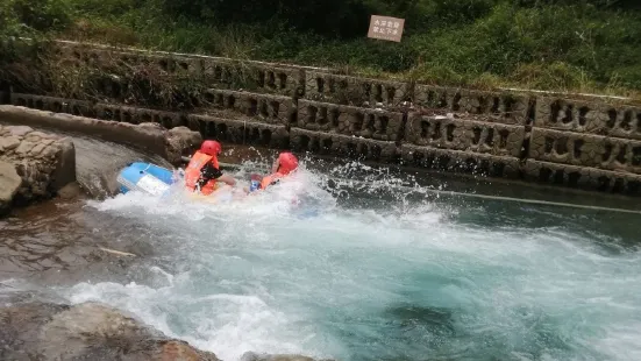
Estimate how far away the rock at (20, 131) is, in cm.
884.4
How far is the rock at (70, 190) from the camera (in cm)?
893.0
